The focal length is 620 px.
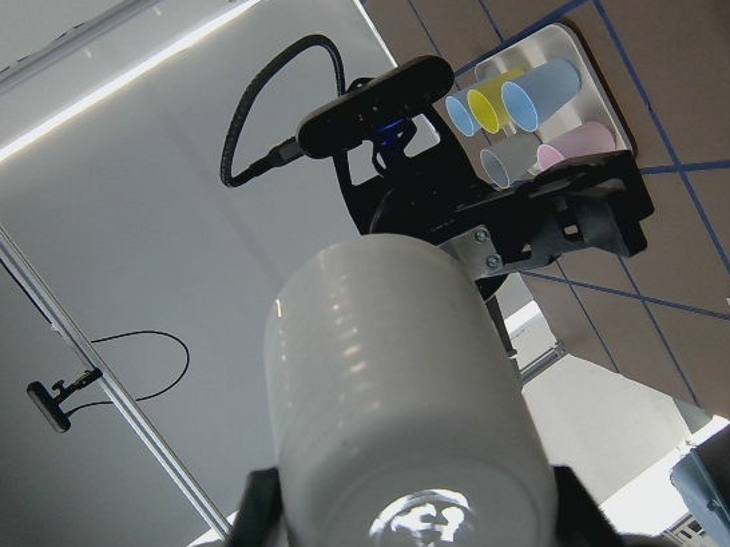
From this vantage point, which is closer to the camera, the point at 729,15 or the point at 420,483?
the point at 420,483

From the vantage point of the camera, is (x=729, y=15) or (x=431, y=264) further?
(x=729, y=15)

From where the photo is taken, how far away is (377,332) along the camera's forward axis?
137mm

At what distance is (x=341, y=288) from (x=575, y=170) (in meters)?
0.149

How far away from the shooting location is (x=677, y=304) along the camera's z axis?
3.150ft

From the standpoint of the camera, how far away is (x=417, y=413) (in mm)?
117

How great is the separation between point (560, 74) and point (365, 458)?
2.669ft

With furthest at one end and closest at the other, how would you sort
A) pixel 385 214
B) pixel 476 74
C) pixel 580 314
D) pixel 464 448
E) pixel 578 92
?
pixel 580 314 → pixel 476 74 → pixel 578 92 → pixel 385 214 → pixel 464 448

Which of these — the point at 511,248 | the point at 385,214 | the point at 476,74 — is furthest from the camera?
the point at 476,74

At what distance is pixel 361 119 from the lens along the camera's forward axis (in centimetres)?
31.4

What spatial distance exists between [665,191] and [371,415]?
81.8 centimetres

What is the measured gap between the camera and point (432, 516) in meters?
0.119

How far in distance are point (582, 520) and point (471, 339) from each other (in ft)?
0.141

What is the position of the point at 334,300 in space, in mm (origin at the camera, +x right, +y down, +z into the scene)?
(-7, 7, 151)

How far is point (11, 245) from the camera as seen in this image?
1.244m

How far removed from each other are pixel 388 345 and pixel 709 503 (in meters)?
0.672

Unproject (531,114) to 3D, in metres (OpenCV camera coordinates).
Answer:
(0.225, -0.216, 0.843)

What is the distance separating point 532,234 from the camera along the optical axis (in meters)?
0.257

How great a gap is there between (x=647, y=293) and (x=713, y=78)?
1.510 feet

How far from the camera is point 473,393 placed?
0.124m

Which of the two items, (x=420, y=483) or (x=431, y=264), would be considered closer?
(x=420, y=483)

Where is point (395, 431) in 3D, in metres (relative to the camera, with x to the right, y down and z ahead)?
(0.006, 0.029, 0.116)

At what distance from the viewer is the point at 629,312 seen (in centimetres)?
111.6
